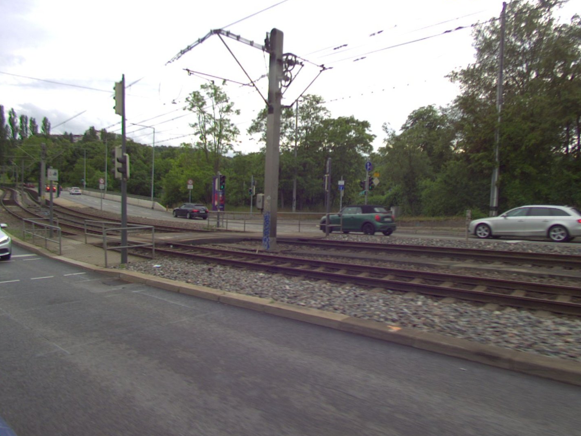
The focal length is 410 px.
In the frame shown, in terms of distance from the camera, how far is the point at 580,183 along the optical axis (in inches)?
789

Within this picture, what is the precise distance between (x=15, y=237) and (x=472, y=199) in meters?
24.9

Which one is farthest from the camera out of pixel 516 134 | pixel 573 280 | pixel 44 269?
pixel 516 134

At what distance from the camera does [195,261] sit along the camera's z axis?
1185 centimetres

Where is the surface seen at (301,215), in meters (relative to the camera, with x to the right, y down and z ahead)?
(0.54, -0.10, 19.06)

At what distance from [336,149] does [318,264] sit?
3930cm

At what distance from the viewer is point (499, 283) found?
292 inches

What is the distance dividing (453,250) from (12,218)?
37985 mm

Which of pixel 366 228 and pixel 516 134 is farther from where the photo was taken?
pixel 516 134

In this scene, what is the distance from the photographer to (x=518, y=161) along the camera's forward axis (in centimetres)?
2145

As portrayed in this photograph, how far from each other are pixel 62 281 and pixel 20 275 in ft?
5.63

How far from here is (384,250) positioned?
11.9 m

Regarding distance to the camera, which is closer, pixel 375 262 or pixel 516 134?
pixel 375 262

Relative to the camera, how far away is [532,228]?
52.1ft

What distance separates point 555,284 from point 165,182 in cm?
4859

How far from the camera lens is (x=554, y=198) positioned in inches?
792

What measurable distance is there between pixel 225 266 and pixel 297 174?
3888 centimetres

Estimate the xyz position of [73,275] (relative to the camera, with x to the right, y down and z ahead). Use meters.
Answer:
(-5.51, 1.43, 10.56)

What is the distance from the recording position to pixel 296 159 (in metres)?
45.6

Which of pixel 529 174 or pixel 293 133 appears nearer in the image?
pixel 529 174

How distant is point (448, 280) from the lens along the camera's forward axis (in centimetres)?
805

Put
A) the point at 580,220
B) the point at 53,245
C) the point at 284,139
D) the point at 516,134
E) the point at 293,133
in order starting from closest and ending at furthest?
the point at 580,220
the point at 53,245
the point at 516,134
the point at 284,139
the point at 293,133

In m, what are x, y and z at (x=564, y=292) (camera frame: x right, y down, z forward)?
(4.60, 1.21, 6.68)
